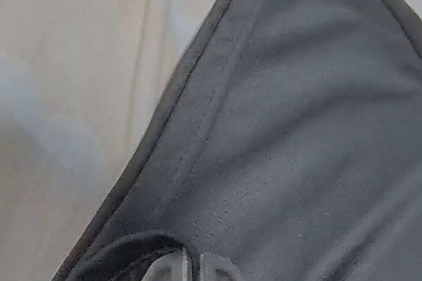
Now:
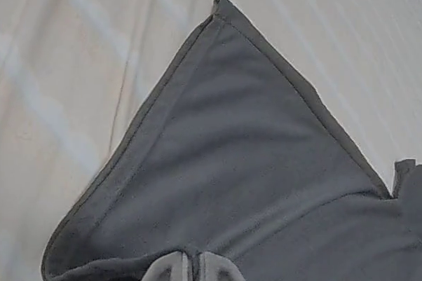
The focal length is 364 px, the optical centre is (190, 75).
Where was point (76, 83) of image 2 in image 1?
[52, 18]
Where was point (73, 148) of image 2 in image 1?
[52, 147]
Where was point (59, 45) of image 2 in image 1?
out of view
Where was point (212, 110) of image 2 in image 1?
[298, 57]
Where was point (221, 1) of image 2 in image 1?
out of view
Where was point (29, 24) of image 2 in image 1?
out of view
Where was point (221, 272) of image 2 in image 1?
on the gripper
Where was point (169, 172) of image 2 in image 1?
[238, 173]
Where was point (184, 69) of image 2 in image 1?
out of view
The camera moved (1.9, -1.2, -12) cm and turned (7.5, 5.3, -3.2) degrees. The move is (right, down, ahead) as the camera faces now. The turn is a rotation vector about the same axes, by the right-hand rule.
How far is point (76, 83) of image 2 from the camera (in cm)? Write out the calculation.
Same point in image 1: (52, 18)
Lens distortion: too large to triangulate
Depth ≈ 23.6 cm
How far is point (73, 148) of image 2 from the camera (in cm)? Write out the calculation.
Same point in image 1: (52, 147)
Lens distortion: too large to triangulate
Depth ≈ 22.3 cm
